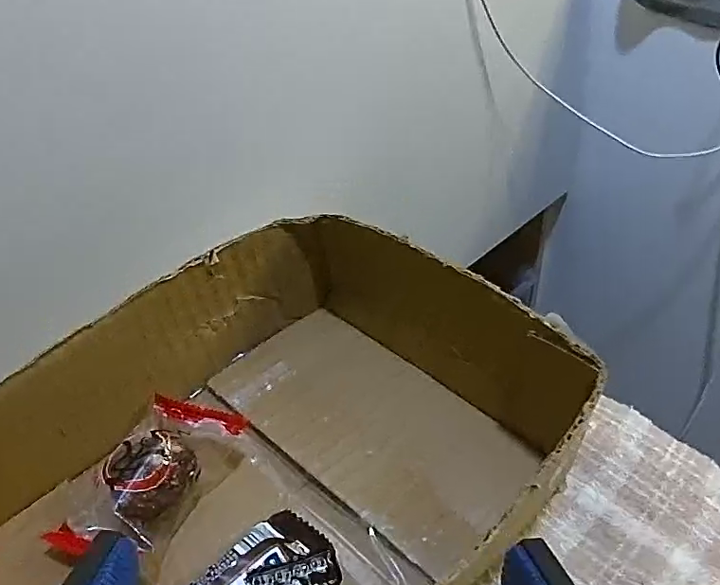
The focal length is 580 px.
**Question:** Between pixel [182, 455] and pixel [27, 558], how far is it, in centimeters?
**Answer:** 8.6 centimeters

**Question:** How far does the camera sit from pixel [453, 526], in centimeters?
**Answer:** 21.0 centimeters

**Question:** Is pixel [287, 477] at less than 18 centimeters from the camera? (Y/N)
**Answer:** N

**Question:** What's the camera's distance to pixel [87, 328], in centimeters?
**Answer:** 22.7 centimeters

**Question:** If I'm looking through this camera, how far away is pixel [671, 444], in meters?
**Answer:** 0.236 meters

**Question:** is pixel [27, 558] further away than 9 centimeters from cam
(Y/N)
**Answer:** Y

